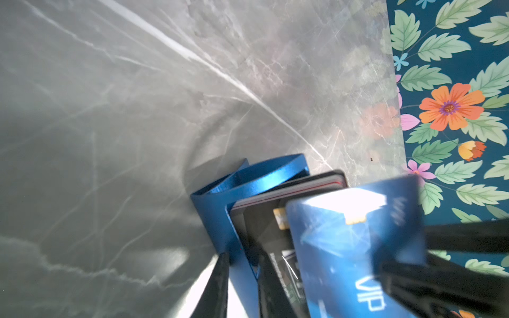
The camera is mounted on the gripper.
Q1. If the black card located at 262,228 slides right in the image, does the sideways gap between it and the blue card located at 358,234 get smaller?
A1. yes

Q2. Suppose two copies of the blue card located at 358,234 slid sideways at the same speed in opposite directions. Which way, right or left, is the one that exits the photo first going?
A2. right

